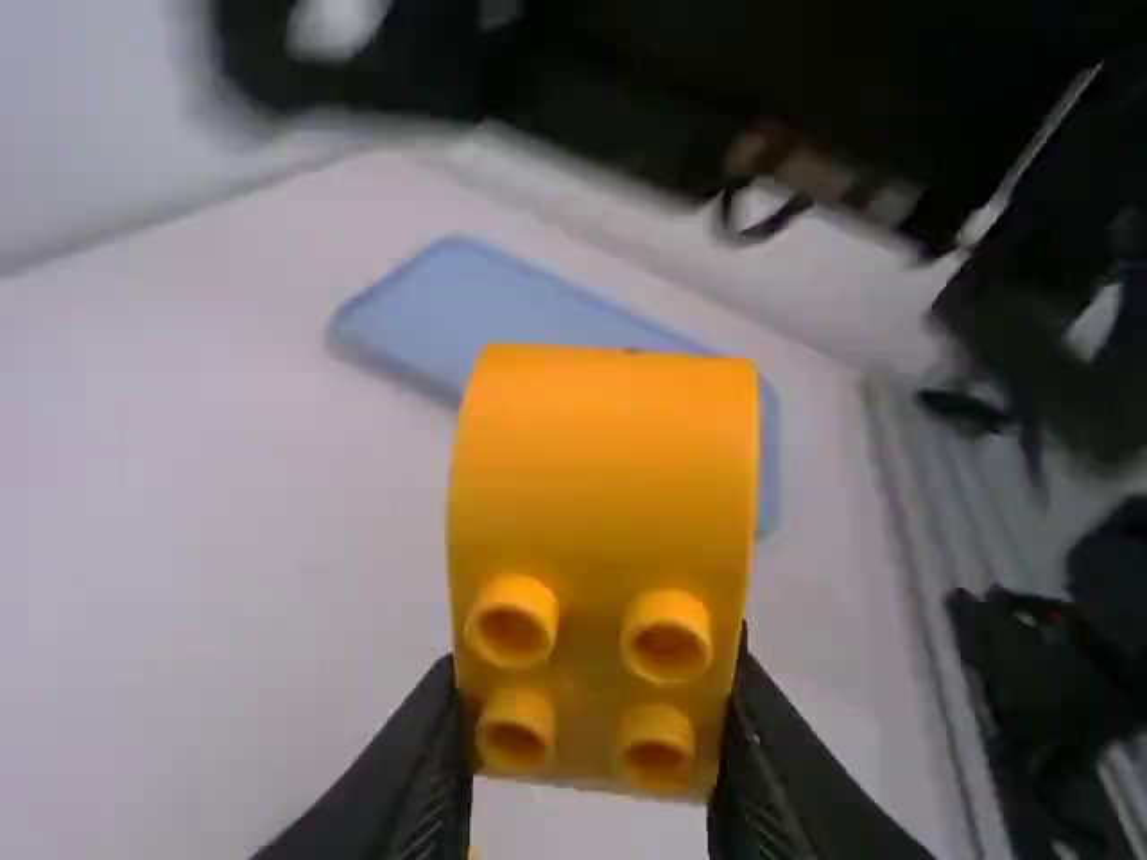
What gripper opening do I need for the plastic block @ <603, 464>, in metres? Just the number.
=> 0.032
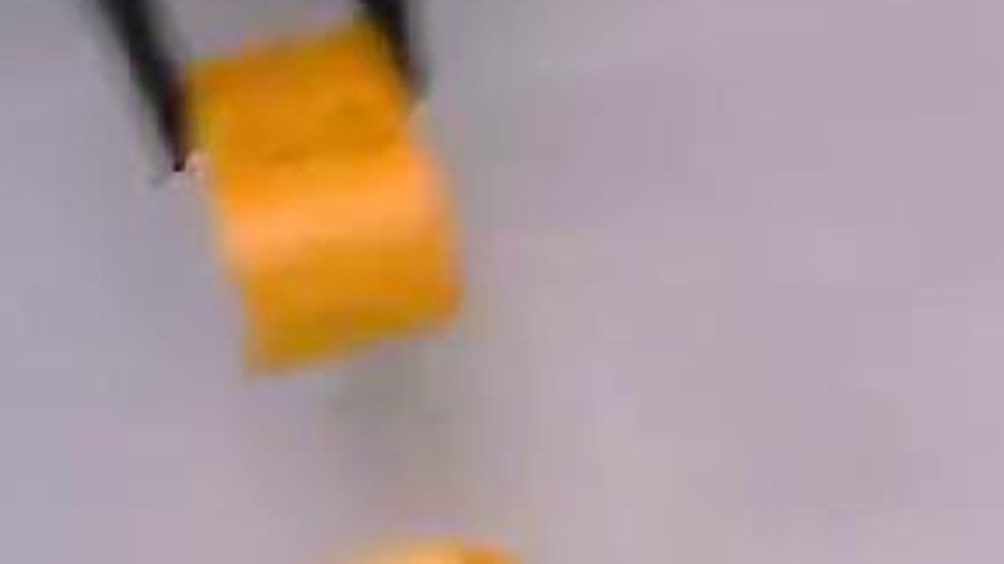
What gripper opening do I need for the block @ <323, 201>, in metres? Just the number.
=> 0.032
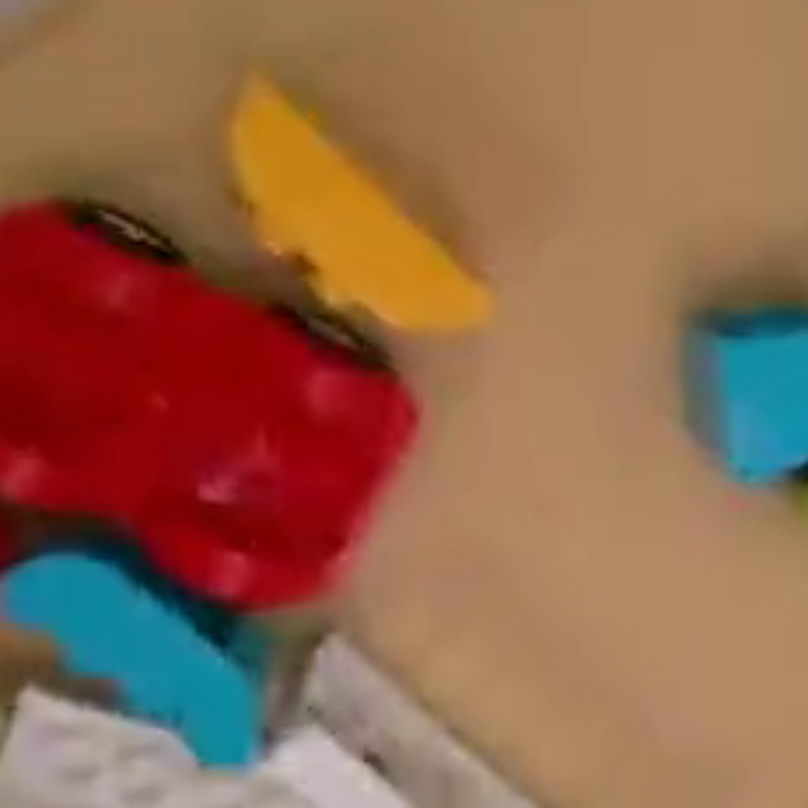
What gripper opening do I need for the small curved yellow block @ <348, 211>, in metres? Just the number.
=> 0.024
